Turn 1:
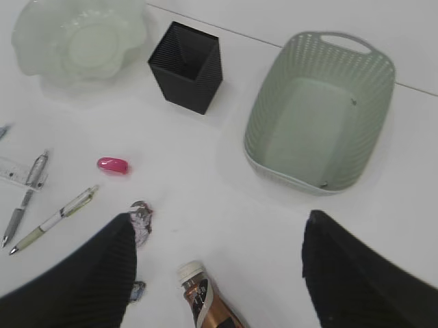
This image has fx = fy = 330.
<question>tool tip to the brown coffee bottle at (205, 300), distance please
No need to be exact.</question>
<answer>32 centimeters.</answer>
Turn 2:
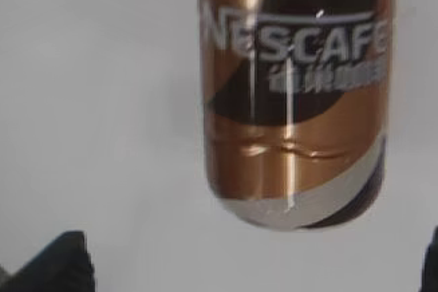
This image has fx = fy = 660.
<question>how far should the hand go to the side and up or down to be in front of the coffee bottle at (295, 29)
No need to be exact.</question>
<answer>Right 1 centimeter, up 2 centimeters.</answer>
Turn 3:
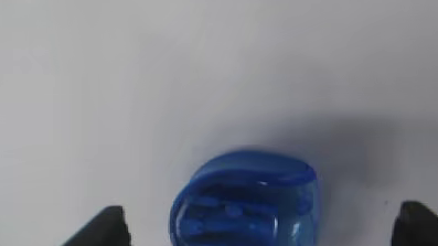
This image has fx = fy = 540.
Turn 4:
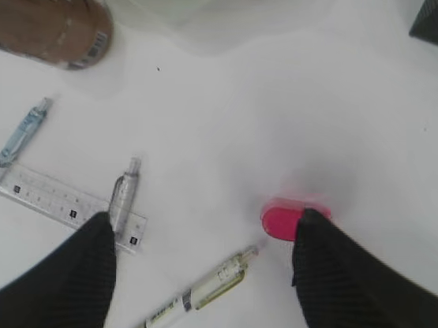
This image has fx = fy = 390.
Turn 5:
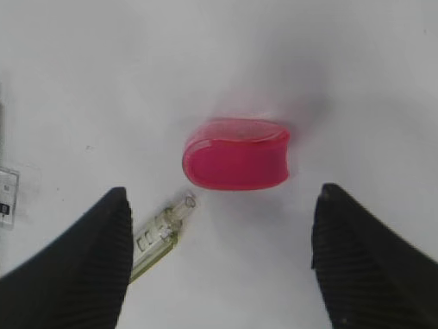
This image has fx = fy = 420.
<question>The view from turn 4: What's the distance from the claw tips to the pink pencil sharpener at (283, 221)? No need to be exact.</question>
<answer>12 centimeters.</answer>
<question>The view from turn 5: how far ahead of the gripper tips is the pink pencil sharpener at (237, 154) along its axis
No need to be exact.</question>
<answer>3 centimeters.</answer>
